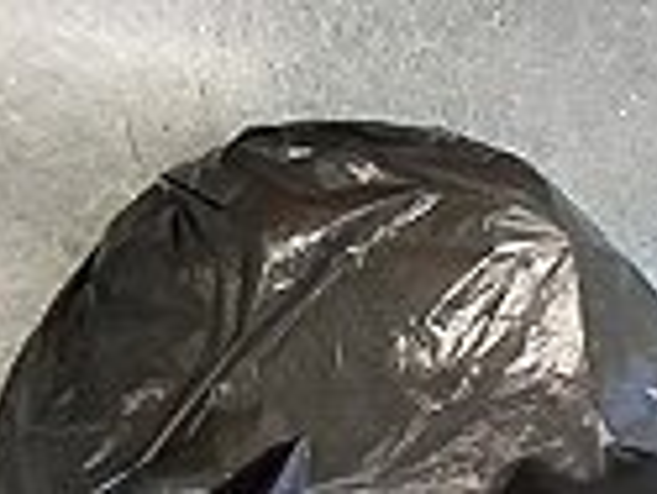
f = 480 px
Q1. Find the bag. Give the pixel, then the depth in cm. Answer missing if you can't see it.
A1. (x=365, y=302), 14 cm

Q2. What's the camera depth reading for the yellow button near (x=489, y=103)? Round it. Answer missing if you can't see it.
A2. missing

